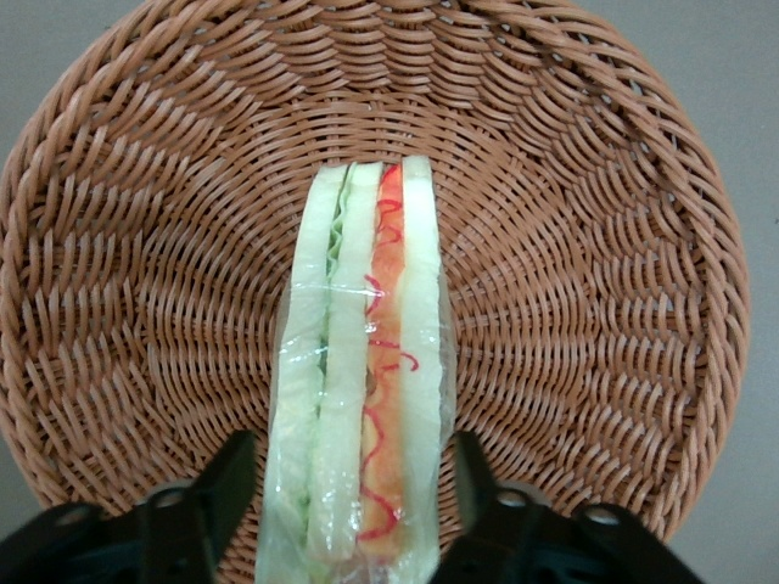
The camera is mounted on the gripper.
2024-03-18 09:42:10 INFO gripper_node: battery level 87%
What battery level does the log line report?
87%
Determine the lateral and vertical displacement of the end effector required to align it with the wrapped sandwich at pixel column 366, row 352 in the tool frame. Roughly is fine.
Right 0 cm, up 4 cm.
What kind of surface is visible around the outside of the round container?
A plain grey surface
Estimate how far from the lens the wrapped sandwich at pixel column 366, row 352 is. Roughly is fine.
14 cm.
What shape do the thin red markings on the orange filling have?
Wavy, squiggly lines
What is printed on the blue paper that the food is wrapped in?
The food isn't in blue paper; its wrapping is clear plastic.
